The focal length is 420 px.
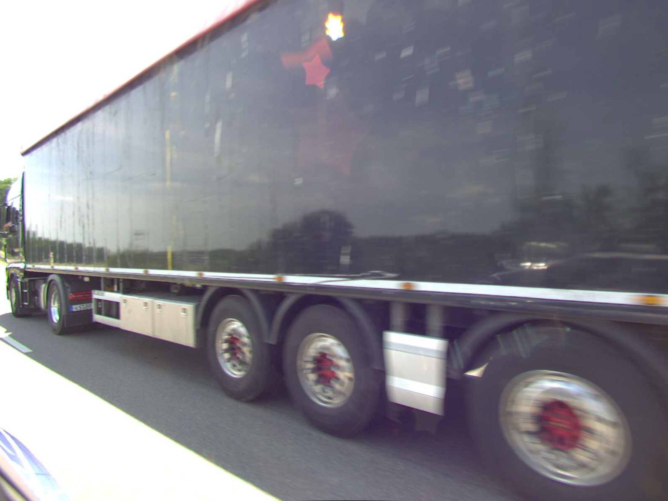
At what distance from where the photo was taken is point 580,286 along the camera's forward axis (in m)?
2.06

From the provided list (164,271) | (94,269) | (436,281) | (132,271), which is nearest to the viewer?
(436,281)

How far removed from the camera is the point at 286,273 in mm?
3546

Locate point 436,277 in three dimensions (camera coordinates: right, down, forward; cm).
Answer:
(64, 17, 256)

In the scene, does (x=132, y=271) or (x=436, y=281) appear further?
(x=132, y=271)

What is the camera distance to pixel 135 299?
259 inches

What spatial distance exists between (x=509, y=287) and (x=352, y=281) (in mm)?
1166

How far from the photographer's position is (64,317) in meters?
8.01

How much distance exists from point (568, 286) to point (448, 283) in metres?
0.66

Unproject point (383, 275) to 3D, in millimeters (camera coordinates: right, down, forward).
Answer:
(344, 168, 2851)

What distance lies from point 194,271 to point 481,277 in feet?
10.6

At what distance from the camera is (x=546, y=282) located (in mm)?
2137

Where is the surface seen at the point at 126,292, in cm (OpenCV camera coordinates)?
(-324, 64, 668)

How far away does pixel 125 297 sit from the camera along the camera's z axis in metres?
6.75

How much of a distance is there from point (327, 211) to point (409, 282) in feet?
2.88

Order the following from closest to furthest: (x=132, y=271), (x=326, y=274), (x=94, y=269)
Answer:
(x=326, y=274), (x=132, y=271), (x=94, y=269)

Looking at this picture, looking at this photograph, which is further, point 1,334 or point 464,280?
point 1,334

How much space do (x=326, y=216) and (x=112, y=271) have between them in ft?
14.5

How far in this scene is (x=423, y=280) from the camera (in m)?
2.62

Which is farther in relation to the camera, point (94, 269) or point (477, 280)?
point (94, 269)

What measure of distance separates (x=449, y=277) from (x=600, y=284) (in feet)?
2.58

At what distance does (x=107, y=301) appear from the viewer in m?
6.60

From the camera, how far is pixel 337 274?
3.17 m
